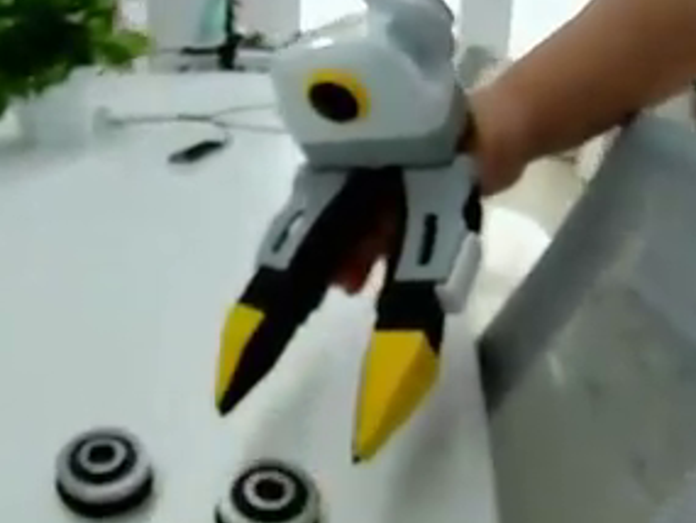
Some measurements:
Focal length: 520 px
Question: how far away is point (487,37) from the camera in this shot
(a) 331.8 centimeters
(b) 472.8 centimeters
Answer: (b)

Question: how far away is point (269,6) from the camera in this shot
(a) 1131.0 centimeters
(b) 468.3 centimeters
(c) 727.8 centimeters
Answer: (b)

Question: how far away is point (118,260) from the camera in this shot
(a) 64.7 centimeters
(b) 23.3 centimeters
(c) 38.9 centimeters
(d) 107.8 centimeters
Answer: (c)

